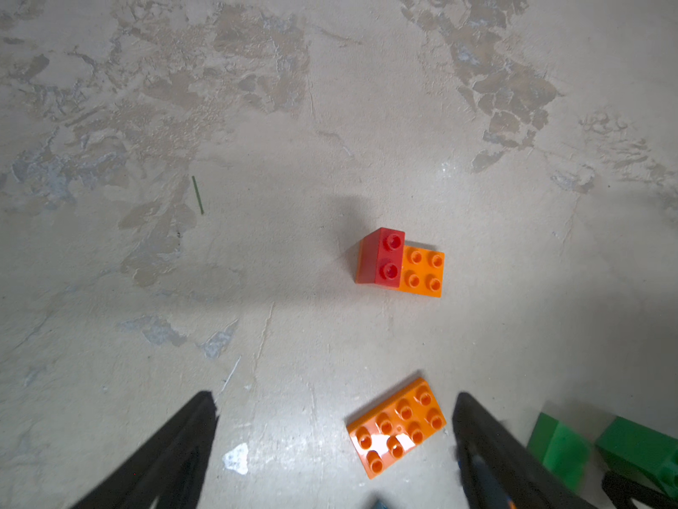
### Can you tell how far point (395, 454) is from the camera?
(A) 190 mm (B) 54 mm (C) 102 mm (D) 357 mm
(A) 190 mm

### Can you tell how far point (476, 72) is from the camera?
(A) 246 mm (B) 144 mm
(A) 246 mm

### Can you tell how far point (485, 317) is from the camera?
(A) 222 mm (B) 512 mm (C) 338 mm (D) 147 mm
(A) 222 mm

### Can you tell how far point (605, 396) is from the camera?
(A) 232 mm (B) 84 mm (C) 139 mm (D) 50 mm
(A) 232 mm

